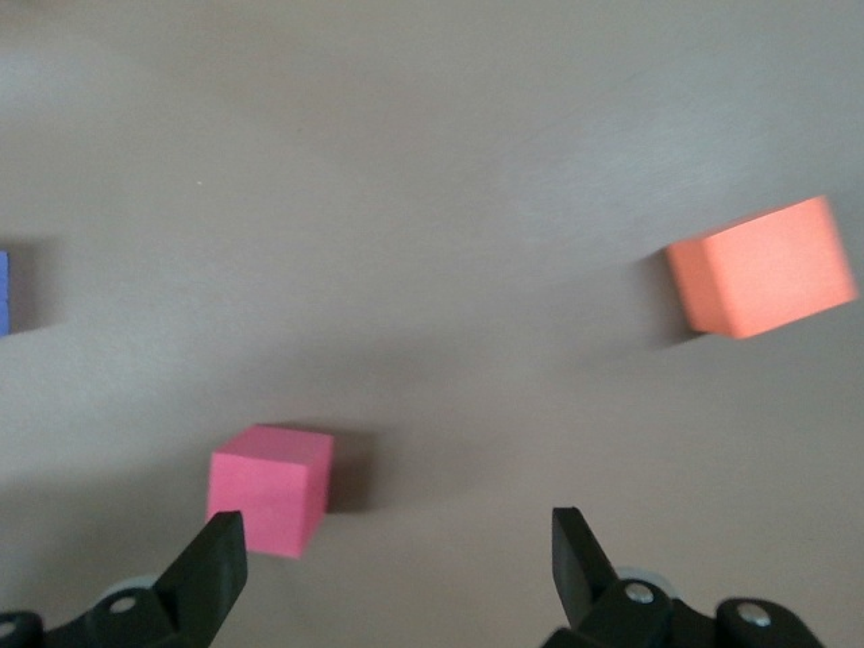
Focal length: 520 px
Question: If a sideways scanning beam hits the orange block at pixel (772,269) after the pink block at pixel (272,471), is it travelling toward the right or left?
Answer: right

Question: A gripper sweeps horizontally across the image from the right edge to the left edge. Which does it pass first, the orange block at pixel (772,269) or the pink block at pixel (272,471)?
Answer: the orange block

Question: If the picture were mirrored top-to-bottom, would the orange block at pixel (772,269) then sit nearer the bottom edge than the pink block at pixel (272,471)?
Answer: yes

